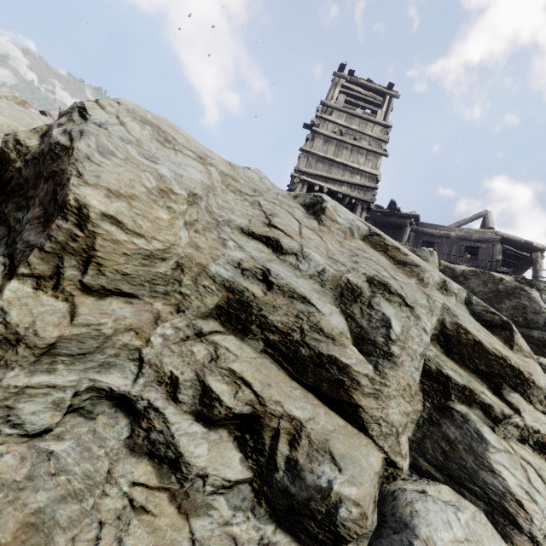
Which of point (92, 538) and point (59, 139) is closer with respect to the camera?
point (92, 538)

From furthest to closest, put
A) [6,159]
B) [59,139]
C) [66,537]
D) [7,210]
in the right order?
[6,159]
[7,210]
[59,139]
[66,537]

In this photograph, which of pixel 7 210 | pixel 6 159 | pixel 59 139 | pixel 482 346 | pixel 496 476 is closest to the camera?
pixel 59 139

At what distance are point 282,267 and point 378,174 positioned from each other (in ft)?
35.8

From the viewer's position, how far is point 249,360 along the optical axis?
2586 mm

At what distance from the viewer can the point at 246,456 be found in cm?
234

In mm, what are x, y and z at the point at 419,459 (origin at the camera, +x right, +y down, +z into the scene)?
(1821, 2320, 3398)

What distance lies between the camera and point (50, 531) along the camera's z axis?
1694mm

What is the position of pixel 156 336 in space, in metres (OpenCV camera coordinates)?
(-1.02, 0.55, 2.38)

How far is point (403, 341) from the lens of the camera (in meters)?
3.07

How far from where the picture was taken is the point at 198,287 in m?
2.70

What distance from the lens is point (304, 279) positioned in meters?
3.24

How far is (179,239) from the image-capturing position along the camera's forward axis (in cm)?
257

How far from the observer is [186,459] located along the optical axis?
7.03 feet

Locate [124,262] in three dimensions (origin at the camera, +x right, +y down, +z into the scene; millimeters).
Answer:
(-1171, -84, 2160)

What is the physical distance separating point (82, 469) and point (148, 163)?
2.49 meters

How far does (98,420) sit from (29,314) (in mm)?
982

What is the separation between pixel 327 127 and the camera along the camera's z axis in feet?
40.7

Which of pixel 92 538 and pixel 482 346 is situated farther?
pixel 482 346

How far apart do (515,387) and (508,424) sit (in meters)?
0.50

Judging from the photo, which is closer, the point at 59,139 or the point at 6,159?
the point at 59,139

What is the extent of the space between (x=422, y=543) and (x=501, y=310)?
5.26m

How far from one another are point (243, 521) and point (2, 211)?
352 cm
